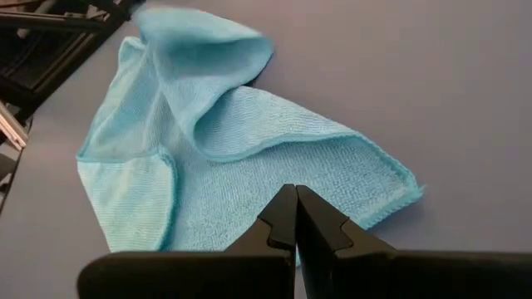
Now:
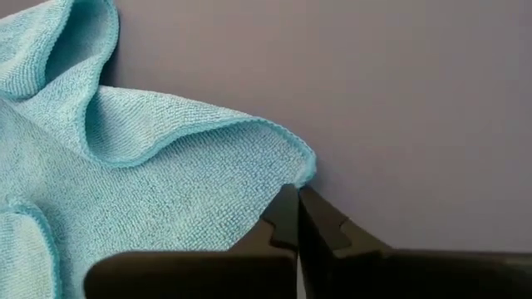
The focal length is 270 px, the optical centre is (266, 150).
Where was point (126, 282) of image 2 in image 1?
on the gripper
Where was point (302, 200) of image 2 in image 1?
on the gripper
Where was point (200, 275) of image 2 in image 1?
on the gripper
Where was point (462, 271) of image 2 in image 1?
on the gripper
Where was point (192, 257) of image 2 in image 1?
on the gripper
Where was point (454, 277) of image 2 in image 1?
on the gripper
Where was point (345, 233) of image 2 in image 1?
on the gripper
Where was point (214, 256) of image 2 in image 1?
on the gripper
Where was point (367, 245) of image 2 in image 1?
on the gripper
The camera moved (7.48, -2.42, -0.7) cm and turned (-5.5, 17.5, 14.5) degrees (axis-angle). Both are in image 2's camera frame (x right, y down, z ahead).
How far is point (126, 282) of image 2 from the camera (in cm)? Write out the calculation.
In image 1: it moves with the camera, so can't triangulate
Depth ≈ 3.5 cm
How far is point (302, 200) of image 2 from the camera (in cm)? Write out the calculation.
In image 1: it moves with the camera, so can't triangulate
Depth ≈ 8.9 cm
